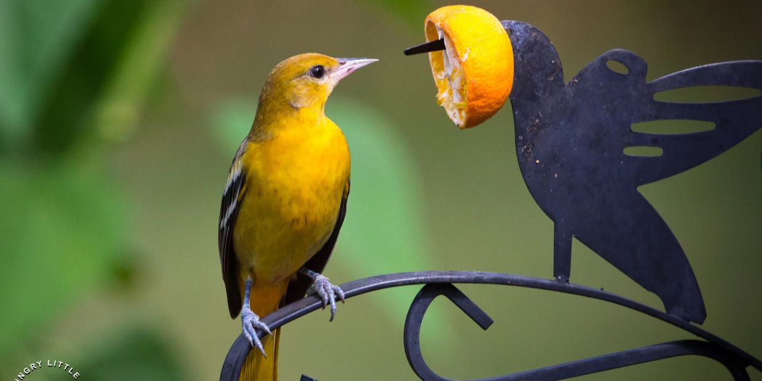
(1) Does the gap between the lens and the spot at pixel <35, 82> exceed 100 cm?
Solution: No.
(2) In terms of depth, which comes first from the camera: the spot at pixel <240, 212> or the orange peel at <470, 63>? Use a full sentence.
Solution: Between the spot at pixel <240, 212> and the orange peel at <470, 63>, the lens is nearest to the orange peel at <470, 63>.
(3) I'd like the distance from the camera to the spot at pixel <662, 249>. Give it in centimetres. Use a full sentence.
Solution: The z-distance from the camera to the spot at pixel <662, 249> is 68.4 cm.
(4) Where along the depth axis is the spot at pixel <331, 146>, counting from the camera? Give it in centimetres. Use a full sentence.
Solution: Seen from the camera, the spot at pixel <331, 146> lies at a depth of 76.9 cm.
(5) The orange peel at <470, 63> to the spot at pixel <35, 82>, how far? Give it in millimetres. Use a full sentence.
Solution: The straight-line distance between the orange peel at <470, 63> and the spot at pixel <35, 82> is 210 mm.
